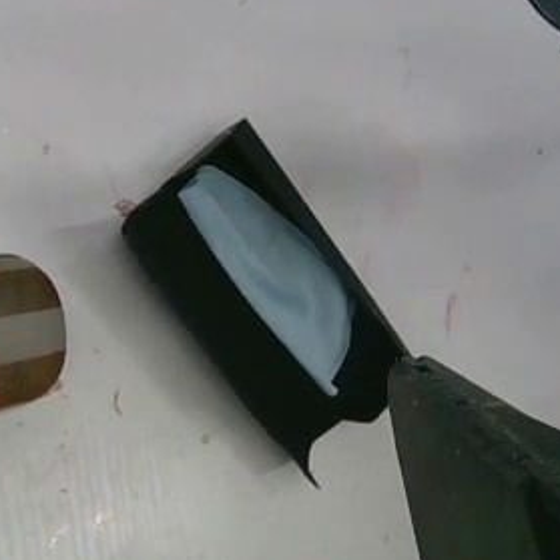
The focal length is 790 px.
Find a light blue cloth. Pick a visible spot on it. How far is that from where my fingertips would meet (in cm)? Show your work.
Where the fingertips would meet: at (174, 376), depth: about 14.9 cm
Light blue cloth: at (271, 261), depth: about 41.4 cm
Ahead = object depth - fingertip depth = 41.4 - 14.9 = 26.5 cm
Right of the fingertips: about 4.0 cm
Down from the fingertips: about -2.6 cm
Total distance = sqrt(ahead^2 + right^2 + down^2) = sqrt(26.5^2 + 4.0^2 + (-2.6)^2) = 26.9 cm
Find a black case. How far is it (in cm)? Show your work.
Location: (280, 396)
Edges: (179, 173), (364, 421)
Apparent size = sqrt((364 - 179)^2 + (421 - 173)^2) = 309 px
Physical size: about 16.4 cm
Depth = focal length * physical size / apparent size = 790 * 16.4 / 309 = 41.9 cm
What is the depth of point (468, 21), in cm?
55.3
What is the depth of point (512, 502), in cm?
9.3
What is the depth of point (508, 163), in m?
0.56
